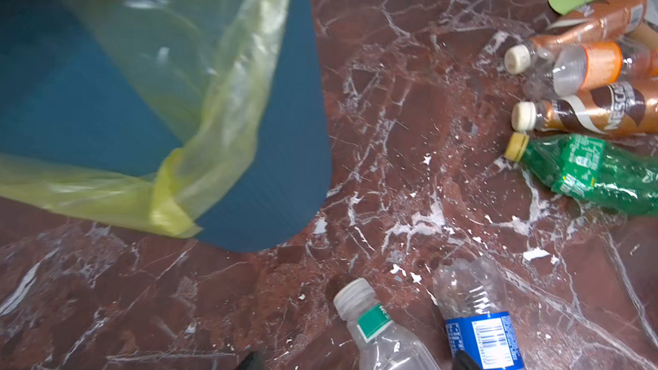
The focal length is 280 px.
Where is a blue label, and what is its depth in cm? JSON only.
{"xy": [480, 335], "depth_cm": 22.9}
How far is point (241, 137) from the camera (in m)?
0.120
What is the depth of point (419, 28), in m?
0.440
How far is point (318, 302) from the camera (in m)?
0.302
